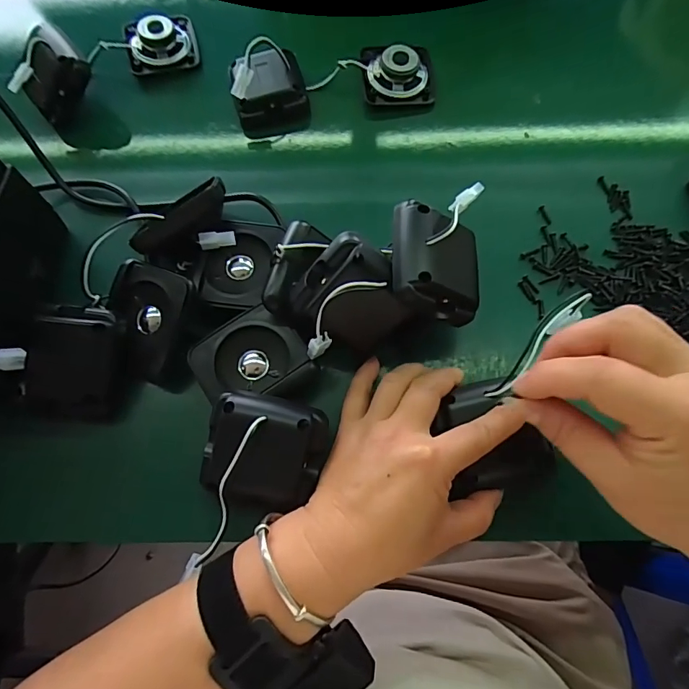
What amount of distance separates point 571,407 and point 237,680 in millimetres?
200

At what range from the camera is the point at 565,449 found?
20.8 cm

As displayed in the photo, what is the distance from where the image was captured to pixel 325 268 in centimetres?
27.2

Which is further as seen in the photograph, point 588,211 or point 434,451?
point 588,211

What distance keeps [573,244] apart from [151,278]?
0.31m

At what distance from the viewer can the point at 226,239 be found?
1.046 ft

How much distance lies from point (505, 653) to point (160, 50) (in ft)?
2.00

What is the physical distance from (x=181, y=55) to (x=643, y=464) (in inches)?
19.69

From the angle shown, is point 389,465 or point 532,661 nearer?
point 389,465

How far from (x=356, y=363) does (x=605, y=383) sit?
159mm

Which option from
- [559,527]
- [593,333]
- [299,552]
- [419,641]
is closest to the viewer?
[593,333]

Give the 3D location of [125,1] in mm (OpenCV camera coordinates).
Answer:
(-225, -353, 466)

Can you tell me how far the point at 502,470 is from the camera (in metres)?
0.29

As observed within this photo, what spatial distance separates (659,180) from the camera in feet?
1.20

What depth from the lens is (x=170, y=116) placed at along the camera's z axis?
426mm

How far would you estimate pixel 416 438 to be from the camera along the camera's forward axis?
0.795 ft

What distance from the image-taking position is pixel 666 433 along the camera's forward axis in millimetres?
172

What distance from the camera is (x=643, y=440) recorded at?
0.18m

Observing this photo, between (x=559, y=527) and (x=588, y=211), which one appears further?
(x=588, y=211)

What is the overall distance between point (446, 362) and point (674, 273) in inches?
7.20

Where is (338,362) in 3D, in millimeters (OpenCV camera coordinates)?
(-4, 12, 305)

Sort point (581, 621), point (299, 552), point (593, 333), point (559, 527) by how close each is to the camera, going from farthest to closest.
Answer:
point (581, 621) > point (559, 527) > point (299, 552) > point (593, 333)

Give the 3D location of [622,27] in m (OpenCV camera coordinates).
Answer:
(0.448, -0.512, 0.730)
